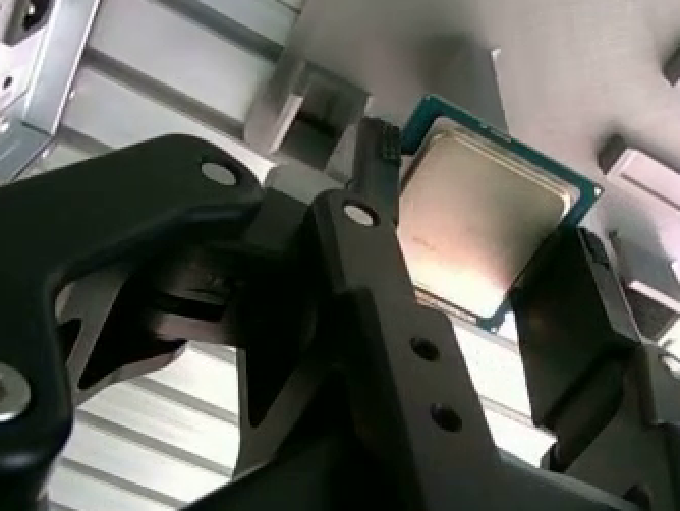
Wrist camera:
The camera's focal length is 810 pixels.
**Tell me the distance from the viewpoint to the spot at pixel [676, 159]. In centimetres, please. Round it. Spell it out.**
Thirty-four centimetres

**For the spot at pixel [180, 159] and the spot at pixel [127, 104], which is farther from the camera?**
The spot at pixel [127, 104]

**Find the depth of the spot at pixel [654, 363]. In centimetres, please. Round it. Spell it out.**
Twelve centimetres

